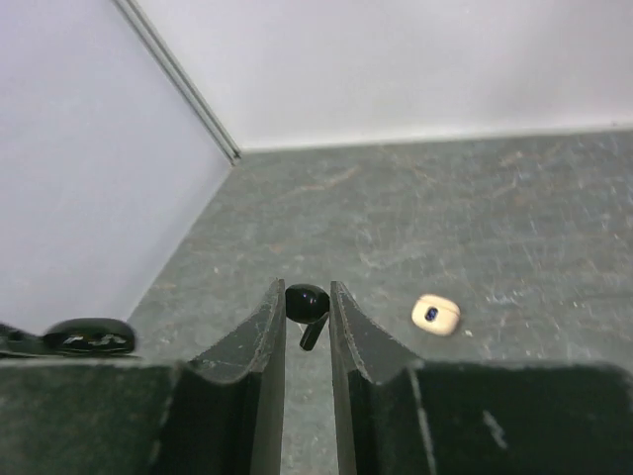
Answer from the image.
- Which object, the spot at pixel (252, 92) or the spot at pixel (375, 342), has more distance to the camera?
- In this photo, of the spot at pixel (252, 92) and the spot at pixel (375, 342), the more distant one is the spot at pixel (252, 92).
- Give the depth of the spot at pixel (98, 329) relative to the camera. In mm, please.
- The distance from the camera to the spot at pixel (98, 329) is 215 millimetres.
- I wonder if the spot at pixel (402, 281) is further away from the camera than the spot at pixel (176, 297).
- Nope.
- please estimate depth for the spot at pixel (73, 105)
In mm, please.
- The picture puts the spot at pixel (73, 105) at a depth of 698 millimetres.
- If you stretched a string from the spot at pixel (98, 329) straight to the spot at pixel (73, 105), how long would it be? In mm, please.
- A string stretched from the spot at pixel (98, 329) to the spot at pixel (73, 105) would measure 649 millimetres.
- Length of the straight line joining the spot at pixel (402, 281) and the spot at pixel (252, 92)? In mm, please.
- Measured in 3D, the distance from the spot at pixel (402, 281) to the spot at pixel (252, 92) is 535 millimetres.
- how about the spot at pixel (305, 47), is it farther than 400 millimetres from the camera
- Yep.
